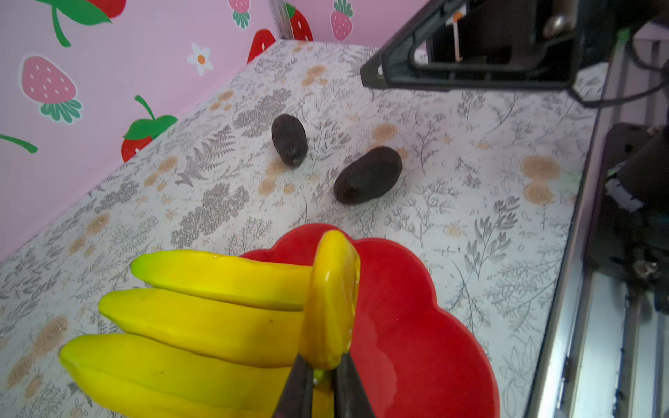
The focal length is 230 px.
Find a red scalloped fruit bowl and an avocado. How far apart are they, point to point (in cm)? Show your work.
Red scalloped fruit bowl: at (421, 360), depth ≈ 19.3 cm
Avocado: at (370, 176), depth ≈ 29.9 cm
Gap across the image ≈ 16.0 cm
Depth gap = 29.9 - 19.3 = 10.6 cm
Straight-line distance = sqrt(gap across the image^2 + depth gap^2) = sqrt(16.0^2 + 10.6^2) = 19.2 cm
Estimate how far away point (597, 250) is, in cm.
22.7
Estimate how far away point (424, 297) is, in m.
0.193
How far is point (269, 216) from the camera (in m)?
0.348
